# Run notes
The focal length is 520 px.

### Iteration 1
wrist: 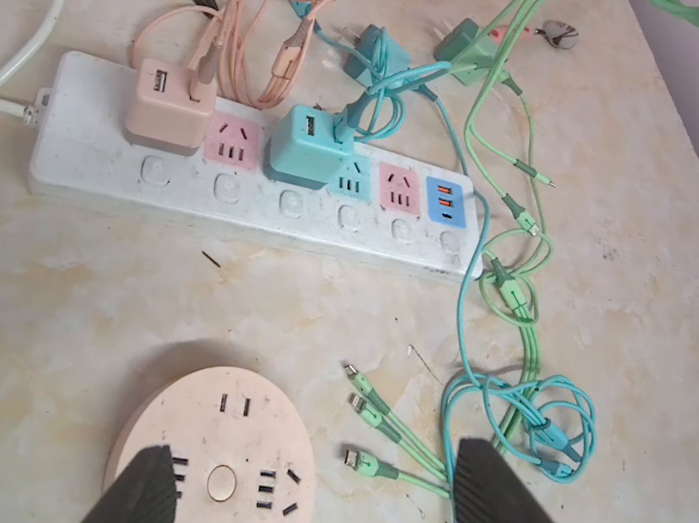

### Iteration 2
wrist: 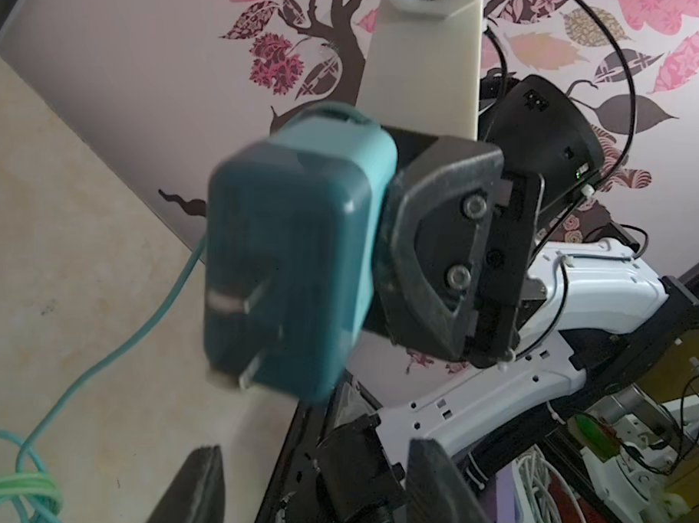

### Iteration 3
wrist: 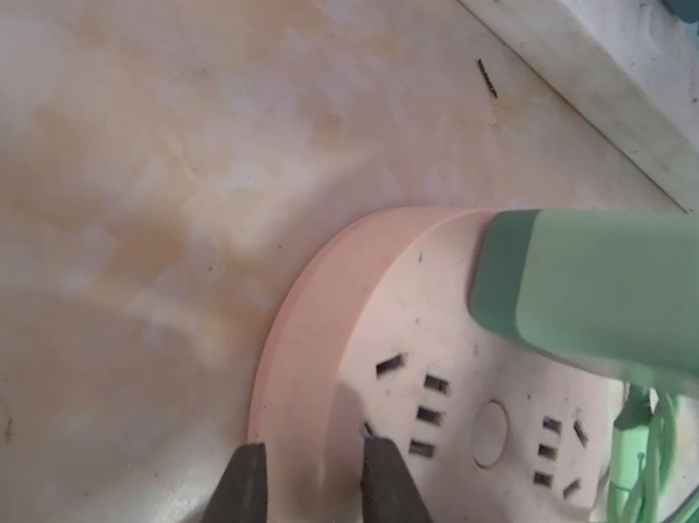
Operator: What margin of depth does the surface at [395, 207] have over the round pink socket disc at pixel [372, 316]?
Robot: 41 mm
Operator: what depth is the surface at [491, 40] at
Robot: 169 mm
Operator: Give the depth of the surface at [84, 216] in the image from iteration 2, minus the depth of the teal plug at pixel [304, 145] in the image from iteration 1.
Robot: 369 mm
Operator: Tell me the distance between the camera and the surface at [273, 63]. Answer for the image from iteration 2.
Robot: 759 mm
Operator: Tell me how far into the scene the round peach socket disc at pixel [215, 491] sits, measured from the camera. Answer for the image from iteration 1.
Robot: 258 mm
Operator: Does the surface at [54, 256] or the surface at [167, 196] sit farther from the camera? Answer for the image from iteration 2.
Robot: the surface at [167, 196]
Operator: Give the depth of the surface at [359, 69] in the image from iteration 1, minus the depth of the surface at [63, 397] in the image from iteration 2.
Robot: -62 mm
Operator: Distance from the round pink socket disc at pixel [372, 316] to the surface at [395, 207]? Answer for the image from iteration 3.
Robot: 48 mm
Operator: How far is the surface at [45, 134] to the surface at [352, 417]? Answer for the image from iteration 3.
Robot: 77 mm
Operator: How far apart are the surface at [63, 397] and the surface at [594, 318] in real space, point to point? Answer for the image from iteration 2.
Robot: 451 mm
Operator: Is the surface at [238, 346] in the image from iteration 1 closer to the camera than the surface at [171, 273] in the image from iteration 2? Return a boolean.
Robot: true
